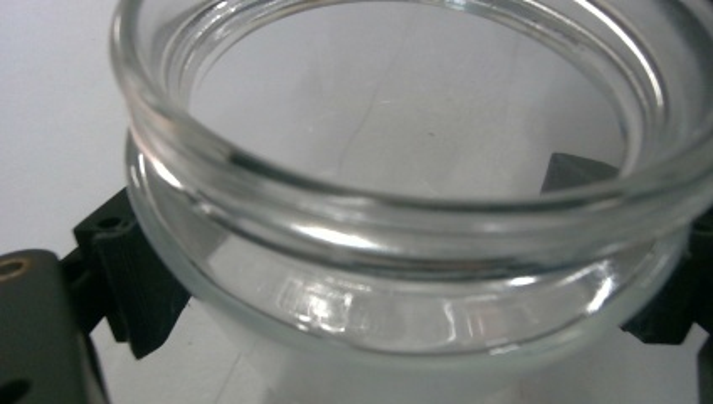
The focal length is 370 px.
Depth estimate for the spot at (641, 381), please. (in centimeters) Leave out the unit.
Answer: 15.8
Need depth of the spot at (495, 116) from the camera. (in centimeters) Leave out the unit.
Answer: 24.1
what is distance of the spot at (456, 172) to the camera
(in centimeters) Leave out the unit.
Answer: 21.5
